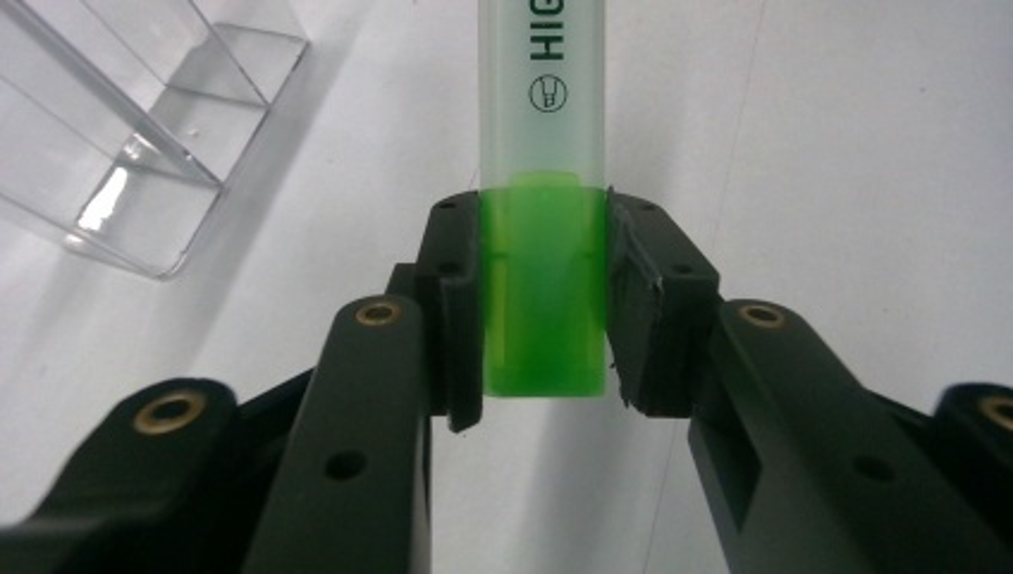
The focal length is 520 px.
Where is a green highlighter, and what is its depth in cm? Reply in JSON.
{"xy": [543, 34], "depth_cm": 8.8}
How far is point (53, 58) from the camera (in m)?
0.146
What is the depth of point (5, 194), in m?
0.173
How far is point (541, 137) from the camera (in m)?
0.087
